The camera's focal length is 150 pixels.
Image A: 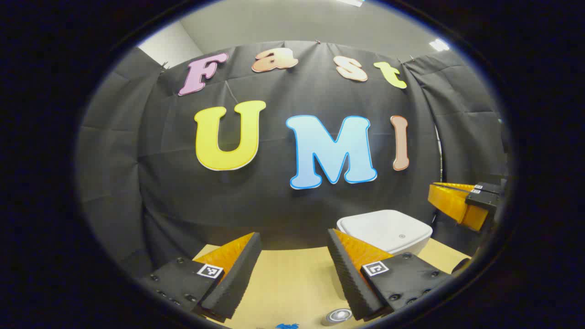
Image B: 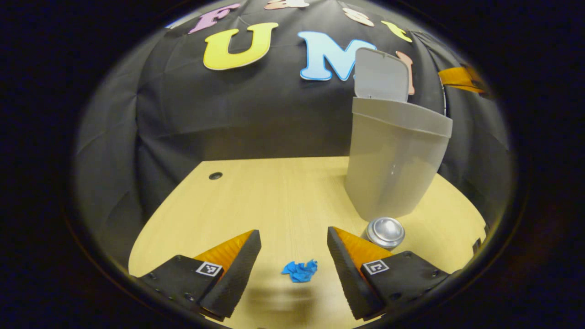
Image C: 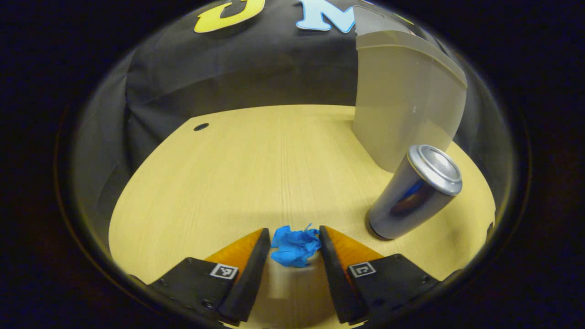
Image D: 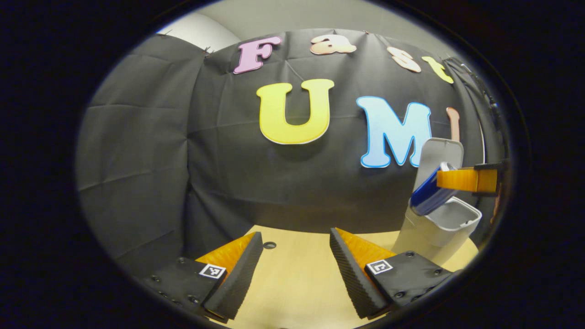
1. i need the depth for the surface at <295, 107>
592mm
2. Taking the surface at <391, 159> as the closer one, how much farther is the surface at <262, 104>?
115mm
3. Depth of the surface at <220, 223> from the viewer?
751mm
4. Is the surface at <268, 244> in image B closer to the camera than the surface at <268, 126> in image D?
yes
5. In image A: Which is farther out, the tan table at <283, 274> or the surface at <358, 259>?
the tan table at <283, 274>
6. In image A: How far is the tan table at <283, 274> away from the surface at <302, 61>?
1187mm
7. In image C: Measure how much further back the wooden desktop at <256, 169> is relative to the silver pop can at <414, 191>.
167mm
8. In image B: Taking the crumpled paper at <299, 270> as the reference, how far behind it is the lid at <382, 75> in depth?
98mm
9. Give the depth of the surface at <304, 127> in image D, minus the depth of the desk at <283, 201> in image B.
184mm
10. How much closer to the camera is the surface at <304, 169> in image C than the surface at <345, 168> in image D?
310mm
